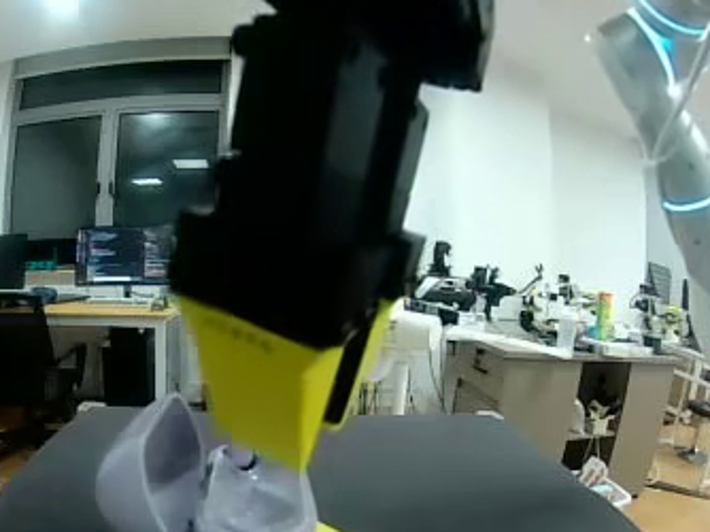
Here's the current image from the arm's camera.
Q: Is it the case that the spot at column 570, row 456 lies farther from the camera than the spot at column 56, row 171? Write 1 for yes and 0 for no.
A: 0
Q: Can you tell how far the spot at column 62, row 528 is from the camera?
A: The depth is 0.9 ft.
Q: When you look at this photo, can you tell me which of the two, the spot at column 43, row 358 or the spot at column 228, row 75, is positioned farther away from the camera that took it?
A: The spot at column 228, row 75 is farther.
